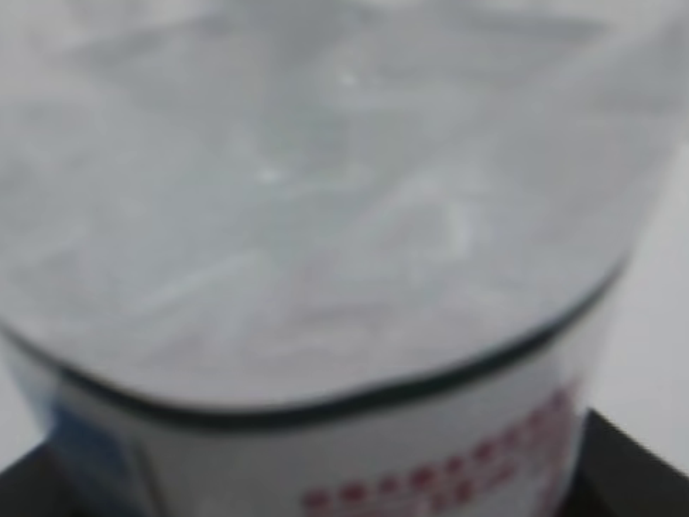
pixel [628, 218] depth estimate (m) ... 0.366
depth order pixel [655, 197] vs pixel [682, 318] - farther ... pixel [655, 197]
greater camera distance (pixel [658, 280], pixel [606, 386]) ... pixel [658, 280]
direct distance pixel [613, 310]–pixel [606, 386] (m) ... 0.046
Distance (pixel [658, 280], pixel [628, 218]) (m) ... 0.048
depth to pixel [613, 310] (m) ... 0.313
